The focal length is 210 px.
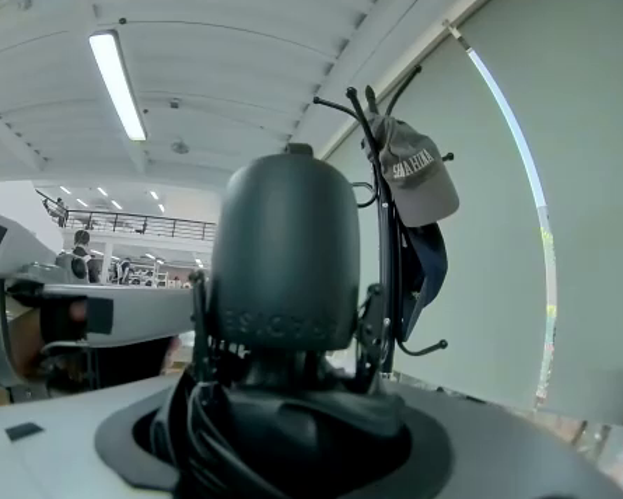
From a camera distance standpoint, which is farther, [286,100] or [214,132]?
[214,132]

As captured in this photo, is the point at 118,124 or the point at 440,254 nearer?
the point at 440,254

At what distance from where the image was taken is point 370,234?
147.0cm

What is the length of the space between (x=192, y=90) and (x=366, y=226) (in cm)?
194.8

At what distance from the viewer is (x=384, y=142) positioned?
16.11 inches

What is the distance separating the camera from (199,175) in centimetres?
276.2

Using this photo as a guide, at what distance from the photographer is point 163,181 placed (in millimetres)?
2551

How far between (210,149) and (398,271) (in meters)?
2.804

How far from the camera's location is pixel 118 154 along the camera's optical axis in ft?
6.922

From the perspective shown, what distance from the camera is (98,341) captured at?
6.8 centimetres

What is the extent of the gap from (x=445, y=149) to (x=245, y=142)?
2188 mm

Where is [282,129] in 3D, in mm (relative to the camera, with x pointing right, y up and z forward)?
(-299, 1359, 2239)

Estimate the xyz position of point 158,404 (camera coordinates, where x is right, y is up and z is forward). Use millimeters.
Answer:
(-56, -58, 55)

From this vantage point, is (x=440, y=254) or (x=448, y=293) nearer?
(x=440, y=254)

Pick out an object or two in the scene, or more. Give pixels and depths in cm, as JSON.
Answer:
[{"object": "rack", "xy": [388, 248], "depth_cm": 44.4}]

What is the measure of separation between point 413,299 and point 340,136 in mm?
1831

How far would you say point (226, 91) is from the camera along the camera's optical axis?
1.639m

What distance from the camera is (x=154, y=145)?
7.019 feet
